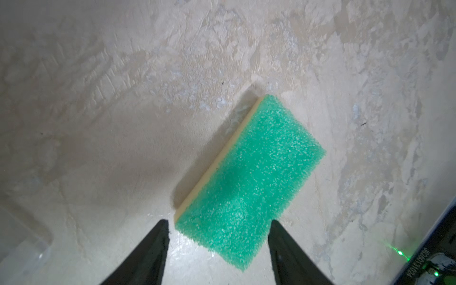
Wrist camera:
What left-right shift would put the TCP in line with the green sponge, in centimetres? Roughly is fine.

3 centimeters right, approximately.

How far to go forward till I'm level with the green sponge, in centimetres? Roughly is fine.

About 4 centimeters along the axis.

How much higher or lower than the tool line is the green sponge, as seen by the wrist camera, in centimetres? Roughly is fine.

Estimate: 1 centimeter up.

